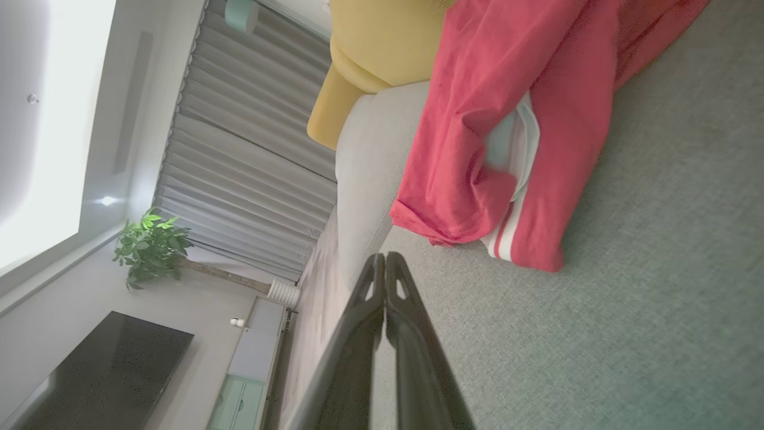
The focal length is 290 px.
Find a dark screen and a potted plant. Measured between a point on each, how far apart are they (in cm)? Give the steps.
Dark screen: at (102, 370), depth: about 206.9 cm
Potted plant: at (152, 248), depth: about 303.5 cm
Offset in the image plane: about 94.0 cm
Depth offset = 303.5 - 206.9 = 96.6 cm
Total distance = sqrt(offset in the image plane^2 + depth offset^2) = sqrt(94.0^2 + 96.6^2) = 134.8 cm
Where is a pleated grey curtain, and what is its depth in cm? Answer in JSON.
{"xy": [250, 149], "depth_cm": 360.8}
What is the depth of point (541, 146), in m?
0.163
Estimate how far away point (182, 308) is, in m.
3.015
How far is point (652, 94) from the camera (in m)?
0.150
